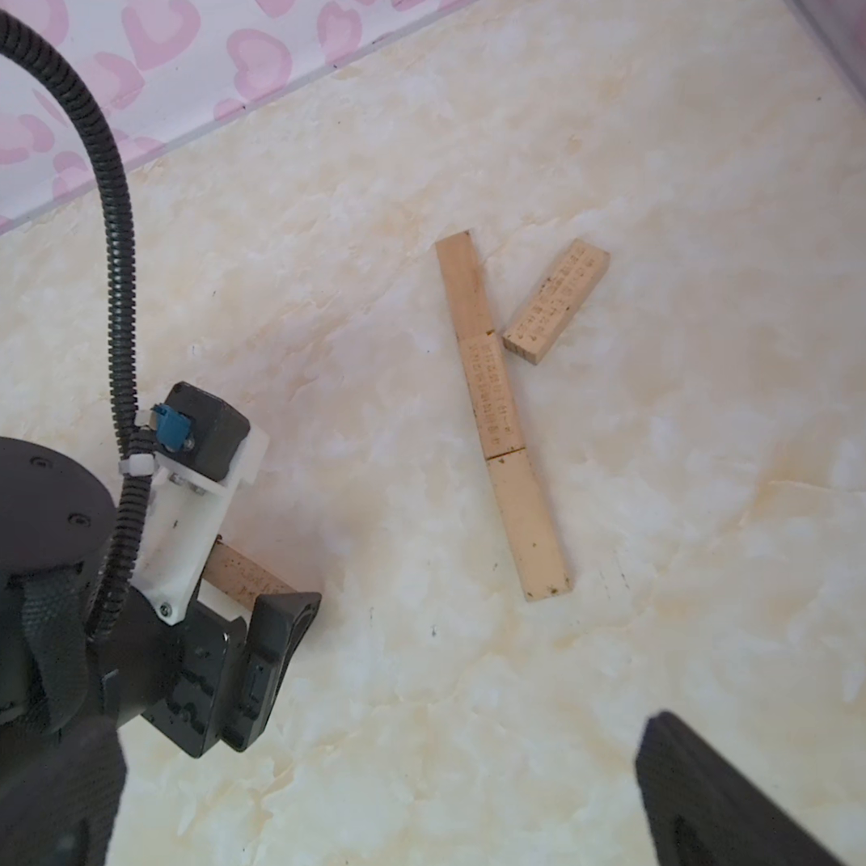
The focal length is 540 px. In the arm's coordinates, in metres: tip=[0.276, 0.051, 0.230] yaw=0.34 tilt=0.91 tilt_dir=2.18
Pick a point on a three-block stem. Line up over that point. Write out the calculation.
Three-block stem: pixel (503, 423)
Where the gripper would land: (505, 709)
Gap right in the image ≈ 0.013 m
Gap up in the image ≈ 0.143 m
Image right, in the arm's axes = (cos(yaw), sin(yaw)) = (cos(0.34), sin(0.34)) = (0.943, 0.333)
Image up, in the arm's axes = (-sin(yaw), cos(yaw)) = (-0.333, 0.943)
Move = gap right * image right + gap up * image up = 0.013 * (0.943, 0.333) + 0.143 * (-0.333, 0.943) = (-0.035, 0.139) m
New position = tip + move = (0.276, 0.051) + (-0.035, 0.139) = (0.241, 0.190) m
Distance to move = sqrt((-0.035)^2 + 0.139^2) = 0.143 m
Lined up before moving (within 0.02 m)? 0.143 >= 0.02, so no
